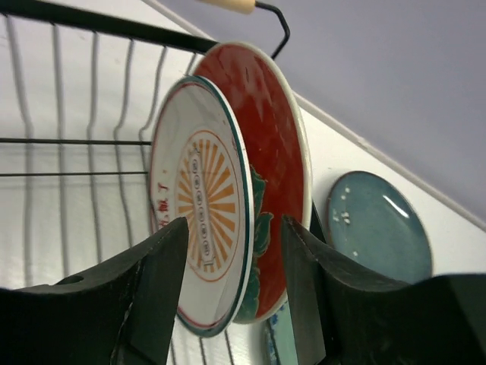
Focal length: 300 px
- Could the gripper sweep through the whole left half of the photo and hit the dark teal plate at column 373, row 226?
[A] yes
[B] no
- B
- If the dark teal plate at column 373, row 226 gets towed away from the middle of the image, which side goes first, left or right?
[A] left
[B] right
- B
